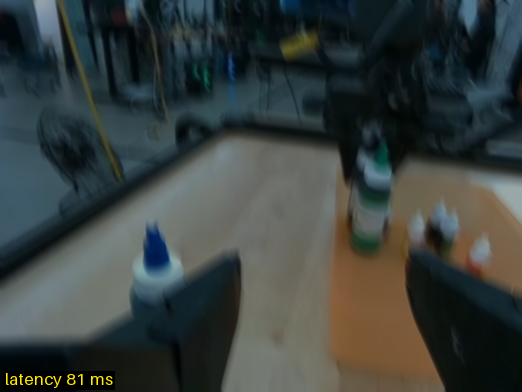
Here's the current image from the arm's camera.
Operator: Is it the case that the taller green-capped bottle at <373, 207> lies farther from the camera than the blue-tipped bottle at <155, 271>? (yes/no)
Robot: yes
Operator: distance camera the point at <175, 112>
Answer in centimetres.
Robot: Its depth is about 428.6 centimeters.
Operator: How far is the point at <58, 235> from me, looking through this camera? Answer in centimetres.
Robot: About 39.1 centimeters.
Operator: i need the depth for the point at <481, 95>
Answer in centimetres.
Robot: 108.3 centimeters, roughly.
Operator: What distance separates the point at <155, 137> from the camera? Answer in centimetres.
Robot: Somewhere near 349.5 centimeters.
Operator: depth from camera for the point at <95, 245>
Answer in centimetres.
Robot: 38.7 centimeters from the camera.
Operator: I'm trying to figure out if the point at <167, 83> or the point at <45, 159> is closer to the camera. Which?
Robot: Pretty sure it's the point at <45, 159>.
